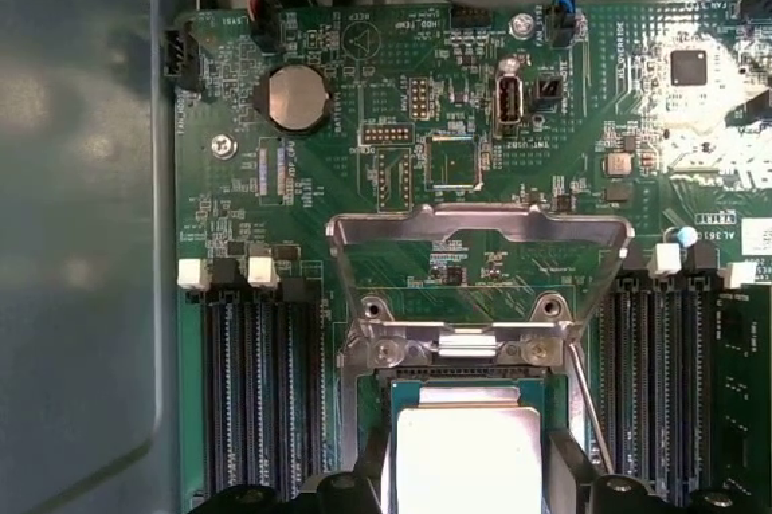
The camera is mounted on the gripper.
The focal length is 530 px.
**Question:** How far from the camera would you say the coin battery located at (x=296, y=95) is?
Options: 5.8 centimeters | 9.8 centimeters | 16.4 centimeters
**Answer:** 16.4 centimeters

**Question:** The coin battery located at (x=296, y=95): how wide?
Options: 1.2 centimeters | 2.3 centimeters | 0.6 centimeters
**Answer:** 2.3 centimeters

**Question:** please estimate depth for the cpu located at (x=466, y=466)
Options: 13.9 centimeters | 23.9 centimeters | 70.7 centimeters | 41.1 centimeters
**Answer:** 13.9 centimeters

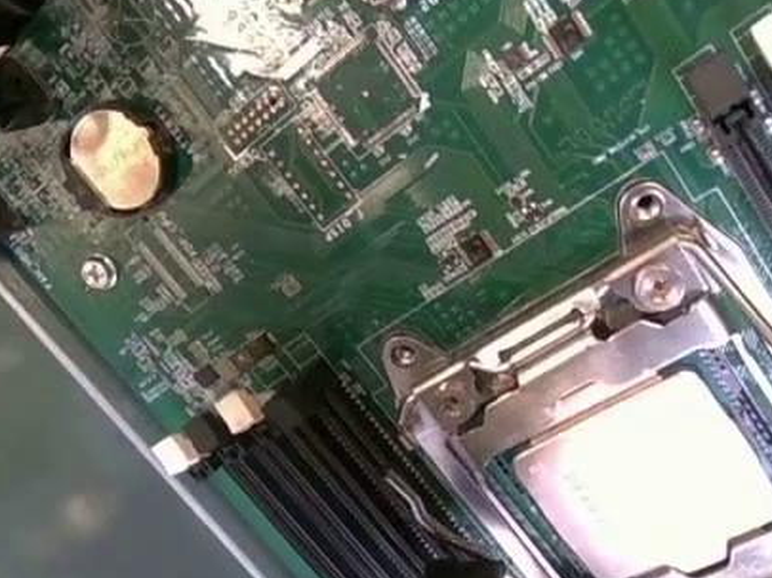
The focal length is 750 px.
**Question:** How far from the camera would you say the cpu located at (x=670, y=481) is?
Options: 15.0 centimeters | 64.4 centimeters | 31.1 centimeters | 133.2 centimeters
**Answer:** 15.0 centimeters

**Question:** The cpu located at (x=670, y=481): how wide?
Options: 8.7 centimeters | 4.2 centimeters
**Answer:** 4.2 centimeters

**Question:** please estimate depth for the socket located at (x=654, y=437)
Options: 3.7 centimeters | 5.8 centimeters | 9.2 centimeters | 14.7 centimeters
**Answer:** 14.7 centimeters

